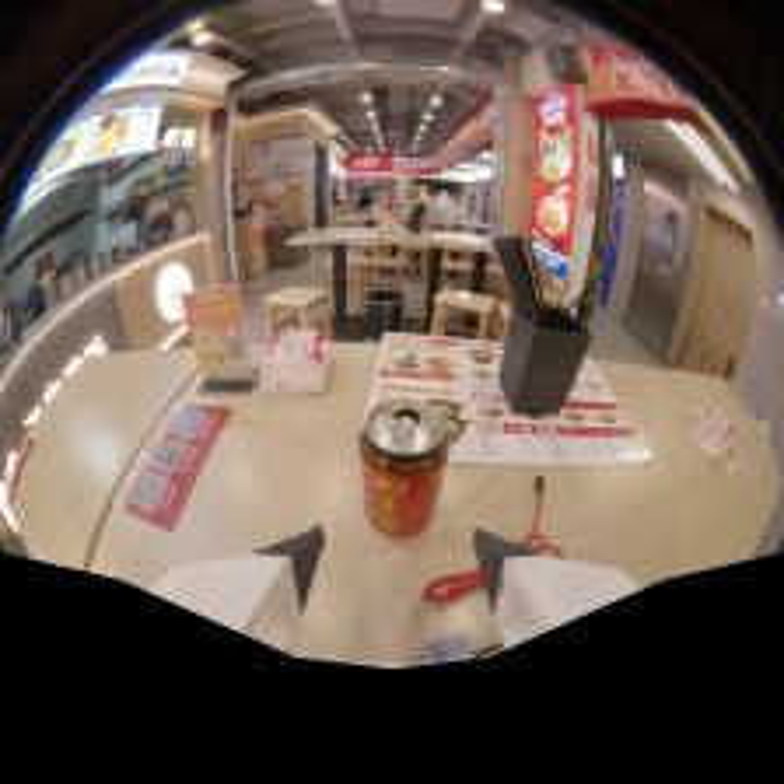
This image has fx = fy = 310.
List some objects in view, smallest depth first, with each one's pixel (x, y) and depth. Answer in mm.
- red soda can: [404, 446]; 188 mm
- red cord: [449, 589]; 194 mm
- paper menu: [456, 379]; 440 mm
- wooden stool: [449, 299]; 1574 mm
- wooden stool: [299, 299]; 1615 mm
- black trash bin: [383, 309]; 1890 mm
- wooden stool: [495, 278]; 2464 mm

